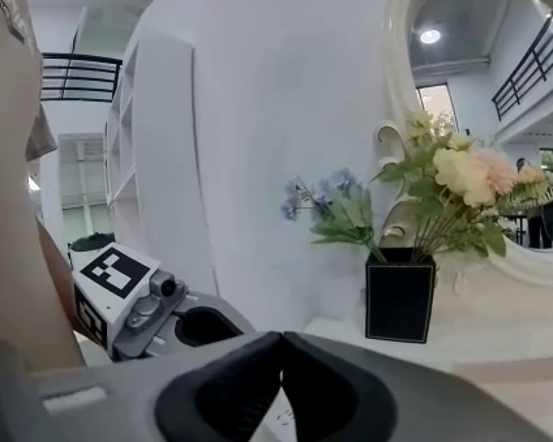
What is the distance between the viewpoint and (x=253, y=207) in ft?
2.098

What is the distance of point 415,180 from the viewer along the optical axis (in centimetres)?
25.1

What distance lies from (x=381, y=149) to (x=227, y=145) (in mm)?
531

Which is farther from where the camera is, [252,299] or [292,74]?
[252,299]

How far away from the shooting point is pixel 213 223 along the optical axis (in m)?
0.789

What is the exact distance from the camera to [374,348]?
234 mm

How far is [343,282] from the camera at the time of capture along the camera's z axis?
1.533ft

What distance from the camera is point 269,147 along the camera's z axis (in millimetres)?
570

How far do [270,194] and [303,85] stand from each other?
32.1cm

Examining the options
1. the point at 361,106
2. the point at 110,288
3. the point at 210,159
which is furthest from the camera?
the point at 210,159

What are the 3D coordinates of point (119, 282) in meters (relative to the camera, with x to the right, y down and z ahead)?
(-0.145, 0.054, 0.150)

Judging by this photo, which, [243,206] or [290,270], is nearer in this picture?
[290,270]

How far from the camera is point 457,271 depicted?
0.878 feet

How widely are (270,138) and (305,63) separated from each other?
0.771ft

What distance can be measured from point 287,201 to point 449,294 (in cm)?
35.3

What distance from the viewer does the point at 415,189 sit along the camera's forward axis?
0.236 m

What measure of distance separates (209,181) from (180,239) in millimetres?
257

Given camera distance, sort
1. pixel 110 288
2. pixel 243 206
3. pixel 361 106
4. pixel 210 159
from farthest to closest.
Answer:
pixel 210 159 → pixel 243 206 → pixel 361 106 → pixel 110 288

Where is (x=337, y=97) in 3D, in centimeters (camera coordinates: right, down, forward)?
(14.3, -30.0, 42.4)

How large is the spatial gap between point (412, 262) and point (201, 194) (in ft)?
2.625

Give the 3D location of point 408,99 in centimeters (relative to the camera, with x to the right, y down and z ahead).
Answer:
(22.9, -21.7, 27.8)

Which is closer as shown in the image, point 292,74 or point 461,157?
point 461,157

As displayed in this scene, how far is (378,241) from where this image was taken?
13.92 inches
